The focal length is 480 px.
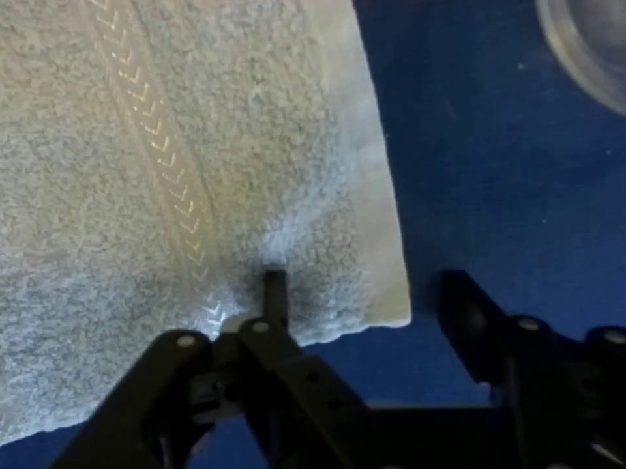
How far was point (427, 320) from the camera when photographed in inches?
6.91

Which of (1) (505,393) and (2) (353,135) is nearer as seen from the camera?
(1) (505,393)

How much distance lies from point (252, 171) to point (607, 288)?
0.432 ft

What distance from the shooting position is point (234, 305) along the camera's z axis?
16.6 centimetres

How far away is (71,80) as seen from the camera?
14.0 centimetres

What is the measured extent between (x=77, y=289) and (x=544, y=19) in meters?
0.170

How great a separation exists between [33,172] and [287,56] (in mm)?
88

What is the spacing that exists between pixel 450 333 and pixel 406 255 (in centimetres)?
3.0

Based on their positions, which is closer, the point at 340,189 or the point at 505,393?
the point at 505,393

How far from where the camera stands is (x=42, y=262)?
0.514 feet

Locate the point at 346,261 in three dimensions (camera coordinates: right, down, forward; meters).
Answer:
(0.011, 0.009, 0.165)

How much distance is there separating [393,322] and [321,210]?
4.9cm

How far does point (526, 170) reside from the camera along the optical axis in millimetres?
161

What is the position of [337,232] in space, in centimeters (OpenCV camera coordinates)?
(0.8, -0.1, 16.2)

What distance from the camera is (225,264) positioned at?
16.2 cm

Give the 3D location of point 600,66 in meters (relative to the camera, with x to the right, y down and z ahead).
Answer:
(0.086, -0.050, 0.150)

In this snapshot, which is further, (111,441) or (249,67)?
(249,67)

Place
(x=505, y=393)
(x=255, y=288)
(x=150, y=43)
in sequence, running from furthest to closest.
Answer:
(x=255, y=288) > (x=150, y=43) > (x=505, y=393)

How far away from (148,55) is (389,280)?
10.7 centimetres

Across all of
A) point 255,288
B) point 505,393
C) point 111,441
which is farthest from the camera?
point 255,288

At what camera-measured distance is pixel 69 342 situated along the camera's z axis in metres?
0.166

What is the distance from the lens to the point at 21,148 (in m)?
0.145

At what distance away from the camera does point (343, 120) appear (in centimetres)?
15.2
